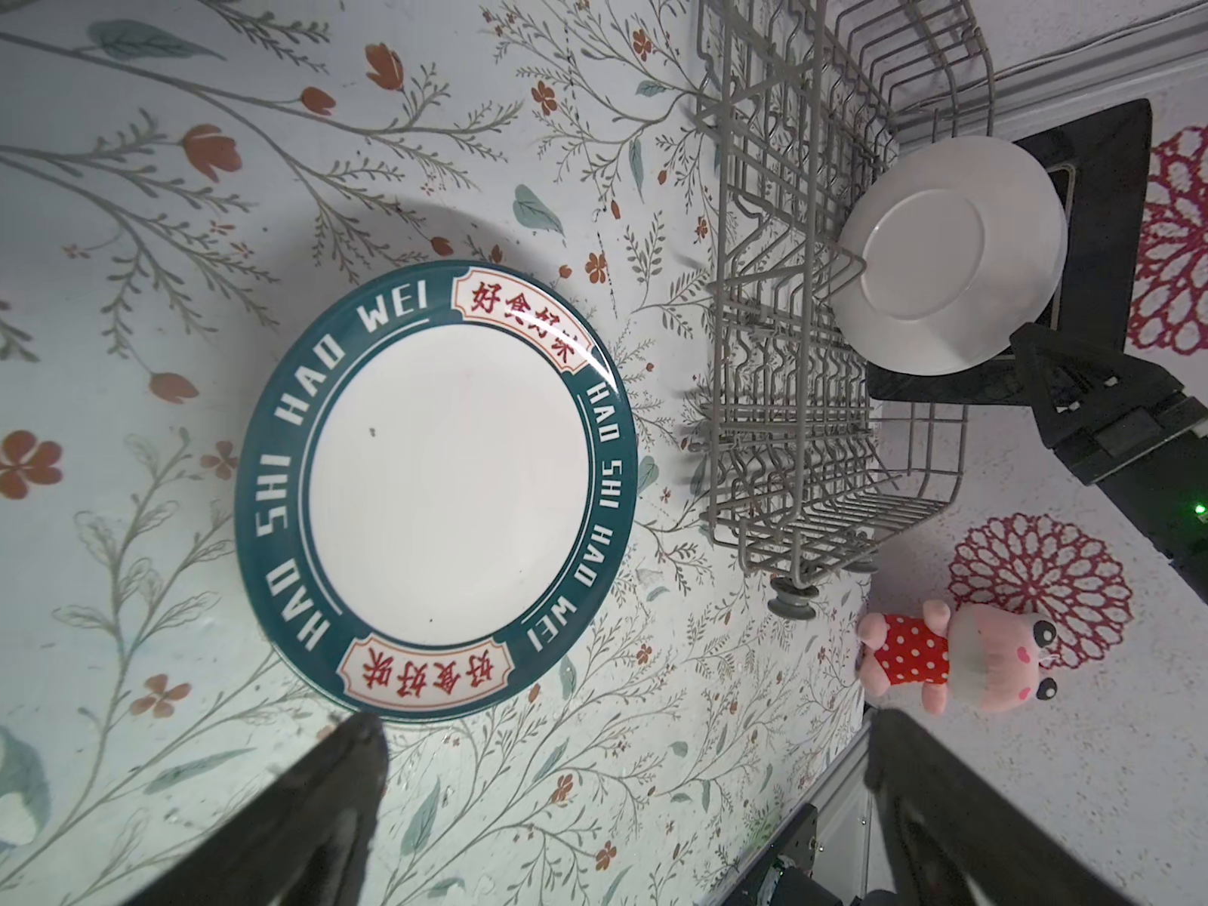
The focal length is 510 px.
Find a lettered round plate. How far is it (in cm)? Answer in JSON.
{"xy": [437, 466], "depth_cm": 21.6}
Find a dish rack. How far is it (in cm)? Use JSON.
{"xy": [855, 80], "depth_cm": 47.2}
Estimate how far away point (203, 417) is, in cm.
16.6
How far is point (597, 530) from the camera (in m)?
0.264
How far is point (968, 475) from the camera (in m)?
0.620
